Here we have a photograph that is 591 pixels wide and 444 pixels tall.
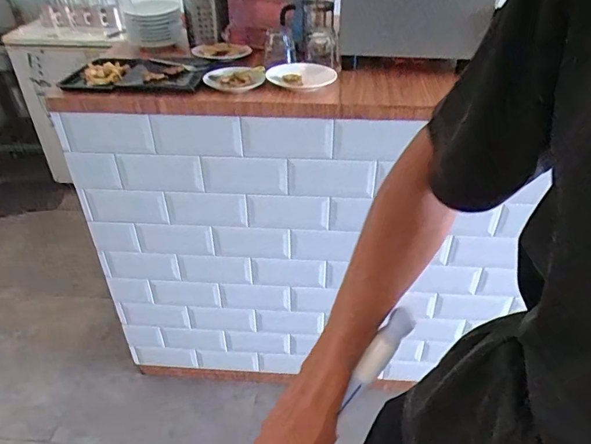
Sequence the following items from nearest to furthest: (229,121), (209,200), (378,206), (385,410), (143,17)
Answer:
(378,206), (385,410), (229,121), (209,200), (143,17)

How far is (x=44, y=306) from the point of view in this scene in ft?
5.878

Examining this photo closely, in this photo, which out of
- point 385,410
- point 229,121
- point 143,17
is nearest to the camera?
point 385,410

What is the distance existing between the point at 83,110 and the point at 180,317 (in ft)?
2.152

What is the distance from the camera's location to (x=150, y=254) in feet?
4.066

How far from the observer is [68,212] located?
2.227 meters

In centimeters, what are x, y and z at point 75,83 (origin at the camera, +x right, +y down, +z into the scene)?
(-51.5, -32.5, 107.2)

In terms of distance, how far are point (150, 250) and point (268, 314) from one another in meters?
0.379

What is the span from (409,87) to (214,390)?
1098 millimetres

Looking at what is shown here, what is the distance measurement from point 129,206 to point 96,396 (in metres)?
0.749

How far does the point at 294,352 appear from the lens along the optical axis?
1437 mm

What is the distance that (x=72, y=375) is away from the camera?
1.577 metres

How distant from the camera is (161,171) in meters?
1.071

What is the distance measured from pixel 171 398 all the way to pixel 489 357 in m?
1.275

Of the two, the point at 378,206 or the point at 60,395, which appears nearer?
the point at 378,206

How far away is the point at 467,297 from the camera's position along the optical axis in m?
0.517

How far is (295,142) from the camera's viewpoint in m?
1.004

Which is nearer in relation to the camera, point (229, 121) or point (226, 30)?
point (229, 121)

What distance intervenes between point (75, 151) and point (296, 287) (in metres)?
0.654

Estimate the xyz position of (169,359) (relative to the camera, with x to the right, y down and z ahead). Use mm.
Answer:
(-407, 444, 1479)

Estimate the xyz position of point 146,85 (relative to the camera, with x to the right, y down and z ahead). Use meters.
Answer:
(-0.328, -0.300, 1.002)

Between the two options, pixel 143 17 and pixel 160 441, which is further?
pixel 160 441

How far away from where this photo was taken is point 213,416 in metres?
1.427
